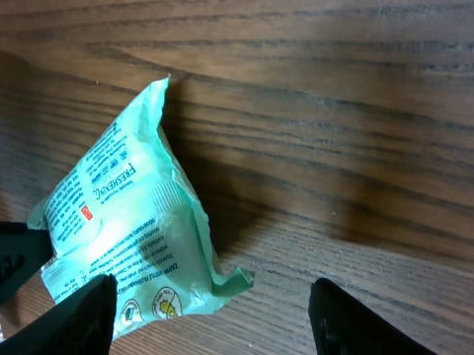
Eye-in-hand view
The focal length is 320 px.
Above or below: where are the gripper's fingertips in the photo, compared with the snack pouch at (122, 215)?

below

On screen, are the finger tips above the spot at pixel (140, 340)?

yes

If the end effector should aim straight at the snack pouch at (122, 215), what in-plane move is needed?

34 millimeters to the left, then 9 millimeters up

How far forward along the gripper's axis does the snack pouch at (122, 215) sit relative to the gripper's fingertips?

around 29 millimeters

